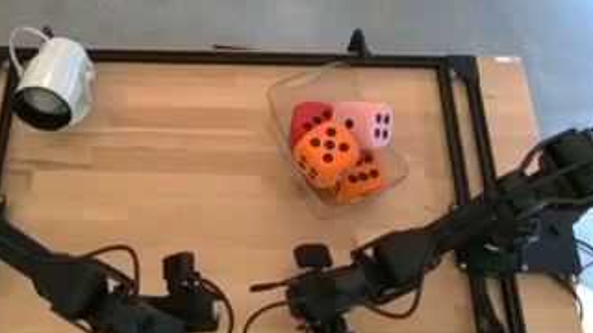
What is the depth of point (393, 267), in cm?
79.0
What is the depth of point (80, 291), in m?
0.708
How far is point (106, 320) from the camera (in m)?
0.706
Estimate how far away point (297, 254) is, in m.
0.961
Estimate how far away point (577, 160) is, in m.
0.675
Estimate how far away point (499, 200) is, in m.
0.693
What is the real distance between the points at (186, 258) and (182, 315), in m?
0.092
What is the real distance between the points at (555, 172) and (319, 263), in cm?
37.4
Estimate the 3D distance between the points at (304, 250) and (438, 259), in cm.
22.9
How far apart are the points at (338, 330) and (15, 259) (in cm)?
49.6
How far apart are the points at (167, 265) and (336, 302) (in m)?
0.240
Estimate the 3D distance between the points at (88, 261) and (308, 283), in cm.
30.3
